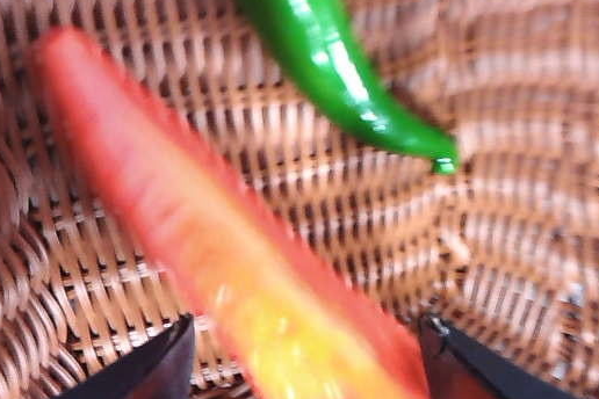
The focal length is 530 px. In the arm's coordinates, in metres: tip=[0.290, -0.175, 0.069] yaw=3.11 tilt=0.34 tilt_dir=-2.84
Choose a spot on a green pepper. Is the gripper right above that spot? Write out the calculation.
Green pepper: at (324, 51)
Spot straight below the gripper: (313, 352)
Gap right in the image ≈ 0.015 m
Gap up in the image ≈ 0.070 m
Image right, in the arm's axes = (cos(yaw), sin(yaw)) = (cos(3.11), sin(3.11)) = (-1.000, 0.032)
Image up, in the arm's axes = (-sin(yaw), cos(yaw)) = (-0.032, -1.000)
Move = gap right × image right + gap up × image up = 0.015 × (-1.000, 0.032) + 0.070 × (-0.032, -1.000) = (-0.017, -0.070) m
New position = tip + move = (0.290, -0.175) + (-0.017, -0.070) = (0.273, -0.245) m
Length of the move = √((-0.017)² + (-0.070)²) = 0.072 m
Lined up (within 0.02 m)? 0.072 ≥ 0.02, so no
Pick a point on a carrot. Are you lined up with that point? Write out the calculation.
Carrot: at (243, 295)
Spot straight below the gripper: (313, 352)
Gap right in the image ≈ -0.015 m
Gap up in the image ≈ 0.016 m
Image right, in the arm's axes = (cos(yaw), sin(yaw)) = (cos(3.11), sin(3.11)) = (-1.000, 0.032)
Image up, in the arm's axes = (-sin(yaw), cos(yaw)) = (-0.032, -1.000)
Move = gap right × image right + gap up × image up = -0.015 × (-1.000, 0.032) + 0.016 × (-0.032, -1.000) = (0.014, -0.016) m
New position = tip + move = (0.290, -0.175) + (0.014, -0.016) = (0.304, -0.191) m
Length of the move = √(0.014² + (-0.016)²) = 0.021 m
Lined up (within 0.02 m)? 0.021 ≥ 0.02, so no
